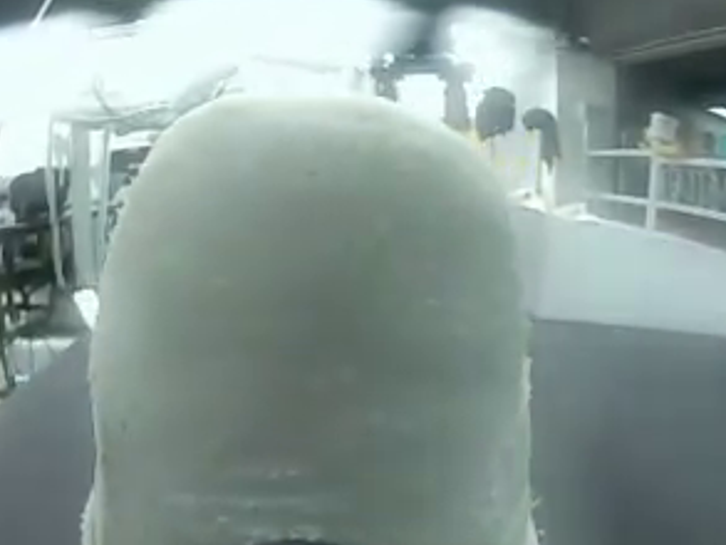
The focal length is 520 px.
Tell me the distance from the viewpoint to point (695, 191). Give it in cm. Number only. 333.0
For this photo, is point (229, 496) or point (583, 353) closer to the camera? point (229, 496)
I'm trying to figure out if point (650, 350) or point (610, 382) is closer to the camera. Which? point (610, 382)
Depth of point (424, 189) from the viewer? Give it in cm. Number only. 7.2
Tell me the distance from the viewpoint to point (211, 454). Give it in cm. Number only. 6.3
